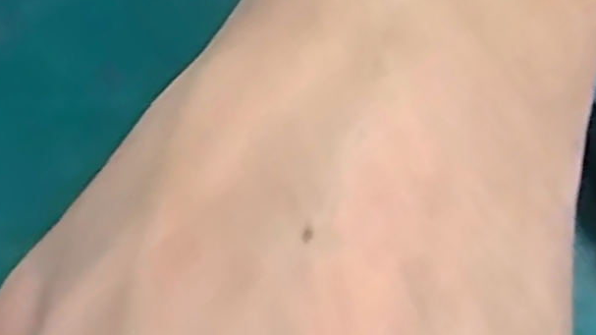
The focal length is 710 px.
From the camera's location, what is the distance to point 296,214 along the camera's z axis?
0.302 ft

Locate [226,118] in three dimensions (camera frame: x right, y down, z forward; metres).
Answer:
(-0.009, -0.007, 0.101)

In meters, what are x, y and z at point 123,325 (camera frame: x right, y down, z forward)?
(-0.021, 0.019, 0.095)

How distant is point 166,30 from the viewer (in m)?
0.191

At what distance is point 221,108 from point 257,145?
0.010 m

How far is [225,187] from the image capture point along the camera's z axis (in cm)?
9.7

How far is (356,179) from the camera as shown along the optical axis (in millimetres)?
93

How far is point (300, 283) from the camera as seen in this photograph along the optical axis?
0.091 m

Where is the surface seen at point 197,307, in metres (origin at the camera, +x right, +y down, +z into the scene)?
(-0.012, 0.017, 0.093)

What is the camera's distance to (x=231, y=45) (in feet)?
0.348

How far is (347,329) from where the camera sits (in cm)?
9.2

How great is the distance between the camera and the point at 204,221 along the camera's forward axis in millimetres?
98

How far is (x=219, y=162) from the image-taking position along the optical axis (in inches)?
3.90

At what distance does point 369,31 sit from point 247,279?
36 mm
